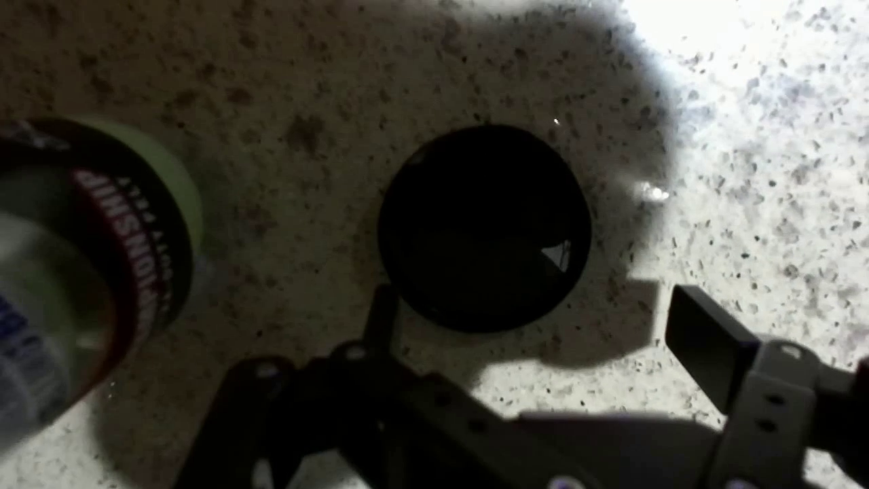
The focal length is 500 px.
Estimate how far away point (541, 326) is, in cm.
19.9
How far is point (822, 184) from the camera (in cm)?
17.3
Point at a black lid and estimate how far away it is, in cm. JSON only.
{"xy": [484, 226], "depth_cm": 18.2}
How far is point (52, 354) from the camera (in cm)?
10.8
